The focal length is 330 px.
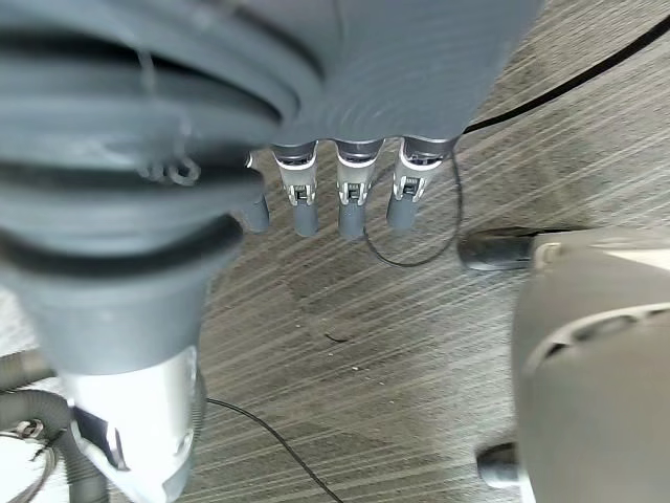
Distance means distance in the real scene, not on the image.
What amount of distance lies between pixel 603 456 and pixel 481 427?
51.3 cm

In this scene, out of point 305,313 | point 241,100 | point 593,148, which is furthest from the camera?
point 305,313

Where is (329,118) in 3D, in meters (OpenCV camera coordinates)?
(0.003, -0.036, 0.080)

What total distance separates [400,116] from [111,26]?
0.213 ft

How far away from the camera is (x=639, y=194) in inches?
18.82

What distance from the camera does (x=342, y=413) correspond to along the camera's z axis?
66.2 centimetres

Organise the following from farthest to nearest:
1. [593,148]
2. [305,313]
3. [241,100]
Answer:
[305,313] > [593,148] > [241,100]

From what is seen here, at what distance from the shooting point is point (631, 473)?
0.138 metres

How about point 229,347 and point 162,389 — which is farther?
point 229,347

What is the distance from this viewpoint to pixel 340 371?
64.5 centimetres

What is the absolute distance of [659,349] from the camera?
0.545 ft

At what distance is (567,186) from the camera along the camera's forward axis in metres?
0.496

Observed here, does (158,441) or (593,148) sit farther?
(593,148)

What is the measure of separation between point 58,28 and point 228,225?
3.7 cm

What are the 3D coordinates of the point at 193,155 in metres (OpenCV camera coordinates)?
(-0.021, -0.019, 0.055)

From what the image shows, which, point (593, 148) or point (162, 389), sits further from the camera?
point (593, 148)

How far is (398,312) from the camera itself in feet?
1.952

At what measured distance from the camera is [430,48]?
0.204 ft

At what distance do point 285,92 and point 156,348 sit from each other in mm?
54

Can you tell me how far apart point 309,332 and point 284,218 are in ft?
0.744

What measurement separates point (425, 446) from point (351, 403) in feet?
0.517

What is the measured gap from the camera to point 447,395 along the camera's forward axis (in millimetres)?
600

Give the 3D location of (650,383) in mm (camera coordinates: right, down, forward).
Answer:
(159, 54, 156)
